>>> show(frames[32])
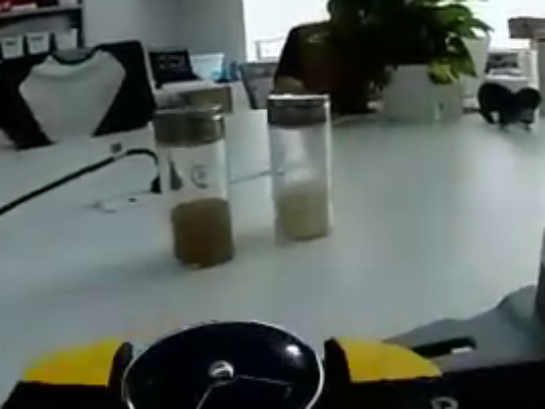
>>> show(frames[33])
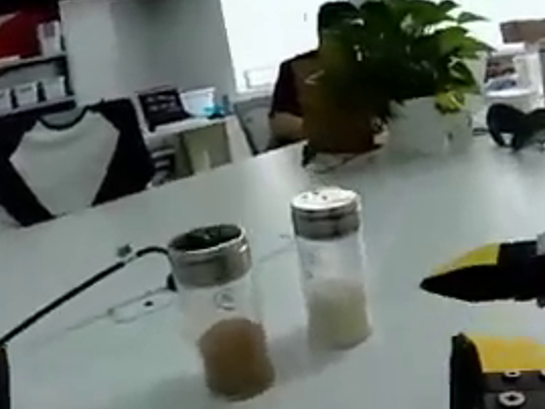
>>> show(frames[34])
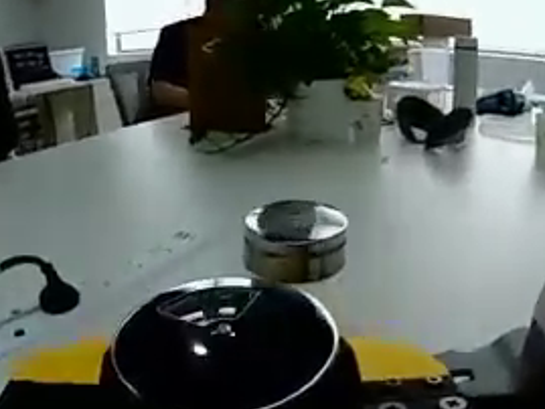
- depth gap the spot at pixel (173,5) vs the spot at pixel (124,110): 151.2 centimetres
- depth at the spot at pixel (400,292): 36.6 centimetres
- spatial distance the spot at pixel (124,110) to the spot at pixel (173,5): 197.4 centimetres
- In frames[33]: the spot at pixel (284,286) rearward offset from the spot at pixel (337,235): 15.3 centimetres
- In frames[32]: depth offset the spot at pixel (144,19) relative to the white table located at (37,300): 453.0 centimetres
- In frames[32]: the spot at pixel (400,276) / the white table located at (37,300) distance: 26.9 centimetres
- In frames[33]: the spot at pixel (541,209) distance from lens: 49.5 centimetres
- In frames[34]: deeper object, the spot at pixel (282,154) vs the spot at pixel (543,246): the spot at pixel (282,154)
